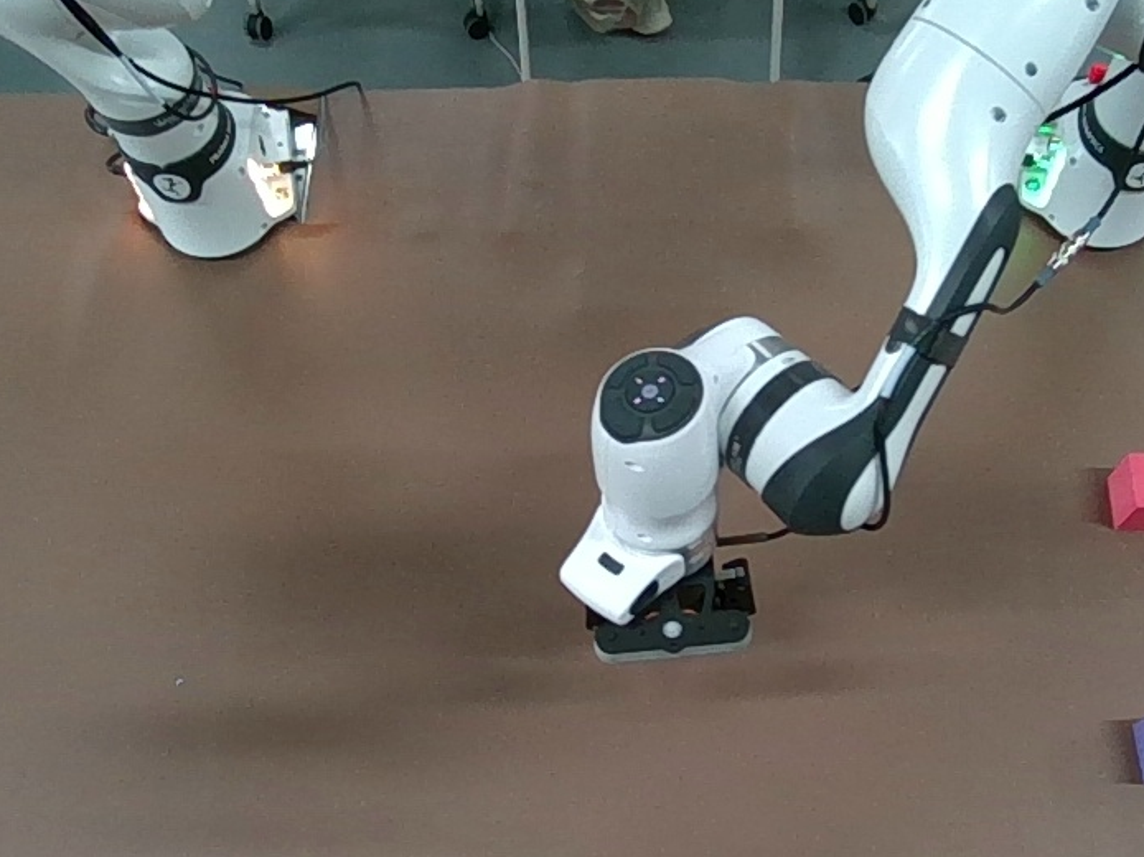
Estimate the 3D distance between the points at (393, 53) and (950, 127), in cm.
216.5
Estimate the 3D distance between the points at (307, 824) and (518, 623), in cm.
28.5
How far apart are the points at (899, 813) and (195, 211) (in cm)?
100.8
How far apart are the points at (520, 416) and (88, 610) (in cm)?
49.9
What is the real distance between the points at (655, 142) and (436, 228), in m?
0.286
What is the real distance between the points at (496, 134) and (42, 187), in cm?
56.1
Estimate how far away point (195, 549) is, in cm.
116.2
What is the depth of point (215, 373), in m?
1.236
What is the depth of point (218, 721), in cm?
109.8
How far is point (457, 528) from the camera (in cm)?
116.7
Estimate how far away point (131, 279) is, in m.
1.284
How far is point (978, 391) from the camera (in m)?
1.209
